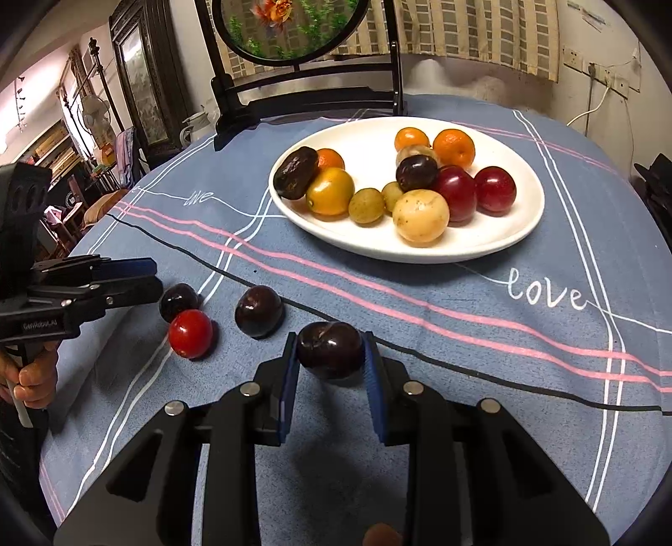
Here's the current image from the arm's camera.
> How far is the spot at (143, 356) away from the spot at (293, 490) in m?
0.150 m.
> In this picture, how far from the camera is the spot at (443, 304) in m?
0.151 m.
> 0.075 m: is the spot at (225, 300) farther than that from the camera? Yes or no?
Yes.
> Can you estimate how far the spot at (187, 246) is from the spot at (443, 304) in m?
0.232 m.
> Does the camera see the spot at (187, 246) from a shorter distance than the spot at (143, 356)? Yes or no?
No.
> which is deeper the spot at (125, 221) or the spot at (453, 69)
The spot at (453, 69).
